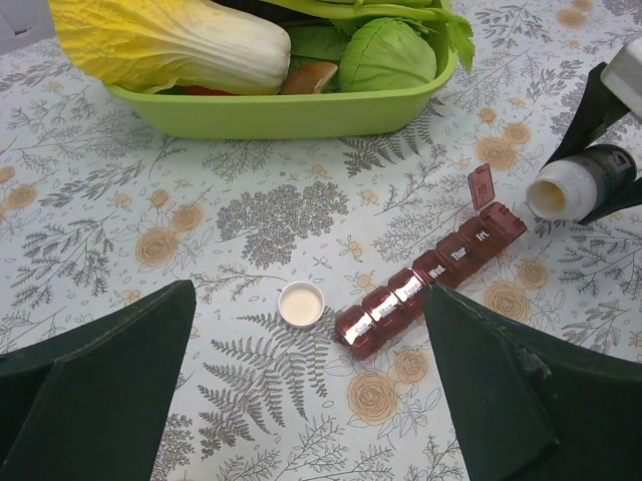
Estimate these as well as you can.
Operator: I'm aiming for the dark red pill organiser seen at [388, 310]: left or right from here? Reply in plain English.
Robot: Right, judging by the image.
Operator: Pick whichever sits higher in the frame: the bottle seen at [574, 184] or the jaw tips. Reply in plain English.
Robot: In the frame, the bottle seen at [574, 184] appears higher than the jaw tips.
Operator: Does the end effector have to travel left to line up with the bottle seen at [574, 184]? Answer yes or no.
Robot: No
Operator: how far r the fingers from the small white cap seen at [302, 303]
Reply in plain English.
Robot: approx 20.1 centimetres
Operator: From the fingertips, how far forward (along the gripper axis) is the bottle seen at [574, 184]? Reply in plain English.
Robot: Roughly 14.6 centimetres.
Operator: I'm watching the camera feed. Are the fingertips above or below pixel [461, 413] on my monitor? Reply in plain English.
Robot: In the 2D image, the fingertips are above pixel [461, 413].
